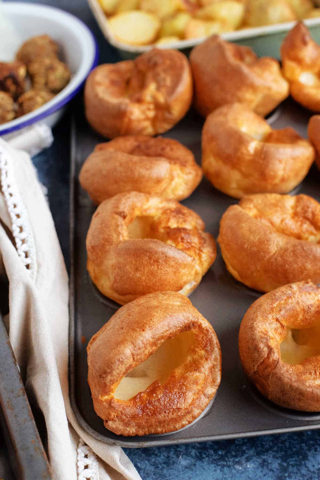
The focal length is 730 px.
### I'd like the distance from the camera to the spot at pixel x=237, y=394. Answer in m.
0.418 m

### depth of the crispy potato chunk at x=135, y=27
Answer in m.
0.615 m

### Of the browned stuffing ball at x=37, y=49 and the golden brown yorkshire pudding at x=154, y=366, which one is farther from the camera?
the browned stuffing ball

### Could you check if the spot at pixel x=80, y=150 is closer to the camera than 0.23 m?
nope

### The spot at pixel x=54, y=319 is how far from the camera in m?
0.448 m

